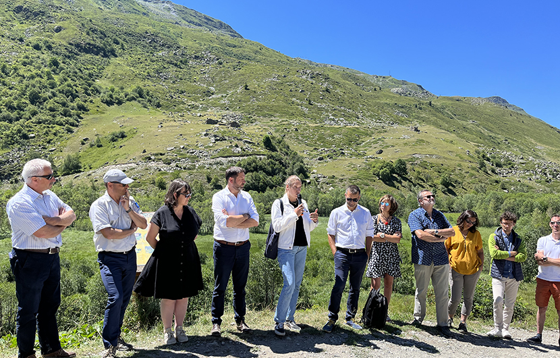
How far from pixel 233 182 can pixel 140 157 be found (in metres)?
61.1

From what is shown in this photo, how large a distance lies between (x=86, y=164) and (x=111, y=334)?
7469 cm

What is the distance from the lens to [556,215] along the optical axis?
6.00 meters

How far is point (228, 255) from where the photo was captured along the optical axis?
4.96 m

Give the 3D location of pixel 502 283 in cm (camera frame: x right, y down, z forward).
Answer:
(418, 196, 605)

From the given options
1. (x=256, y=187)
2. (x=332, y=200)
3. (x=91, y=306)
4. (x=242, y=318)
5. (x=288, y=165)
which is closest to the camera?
(x=242, y=318)

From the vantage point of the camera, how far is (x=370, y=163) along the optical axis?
258 ft

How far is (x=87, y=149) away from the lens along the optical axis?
76.6 meters

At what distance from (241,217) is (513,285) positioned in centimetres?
529

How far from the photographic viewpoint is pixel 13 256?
3752 millimetres

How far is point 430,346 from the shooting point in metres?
5.30

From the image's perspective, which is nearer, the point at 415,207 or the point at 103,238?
the point at 103,238

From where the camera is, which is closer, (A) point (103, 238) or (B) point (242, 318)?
(A) point (103, 238)

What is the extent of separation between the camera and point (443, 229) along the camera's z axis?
5645mm

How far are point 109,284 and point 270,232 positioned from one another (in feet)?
7.64

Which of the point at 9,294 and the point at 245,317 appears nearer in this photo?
the point at 245,317

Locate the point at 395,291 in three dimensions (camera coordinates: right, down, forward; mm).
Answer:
(7069, 6863, 19656)

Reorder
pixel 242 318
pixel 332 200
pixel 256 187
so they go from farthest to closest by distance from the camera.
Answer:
pixel 256 187
pixel 332 200
pixel 242 318

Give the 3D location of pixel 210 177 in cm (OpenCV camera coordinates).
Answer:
(-1239, -30, 5706)

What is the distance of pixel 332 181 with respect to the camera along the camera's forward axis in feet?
225

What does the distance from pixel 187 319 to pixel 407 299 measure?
1120 cm

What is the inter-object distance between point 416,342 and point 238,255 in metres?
3.35

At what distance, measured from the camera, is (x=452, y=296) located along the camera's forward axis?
6137 mm
